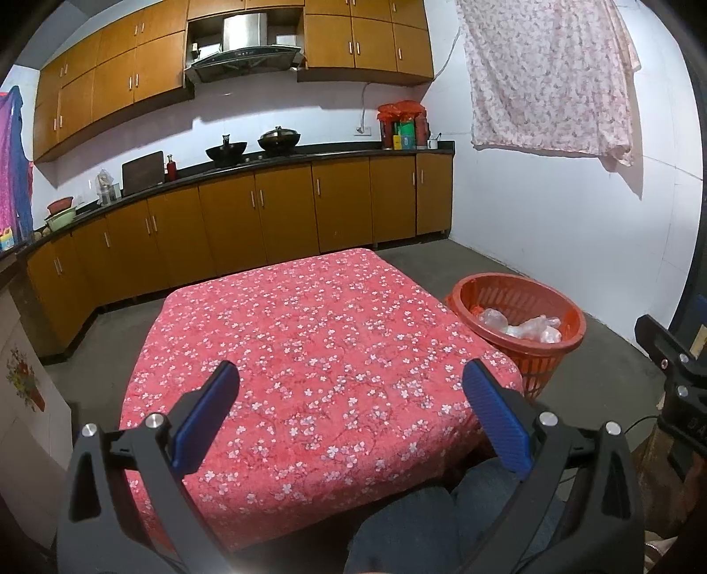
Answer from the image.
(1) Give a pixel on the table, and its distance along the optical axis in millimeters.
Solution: (308, 335), 403 millimetres
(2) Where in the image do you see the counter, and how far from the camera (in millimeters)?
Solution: (265, 164), 1505 millimetres
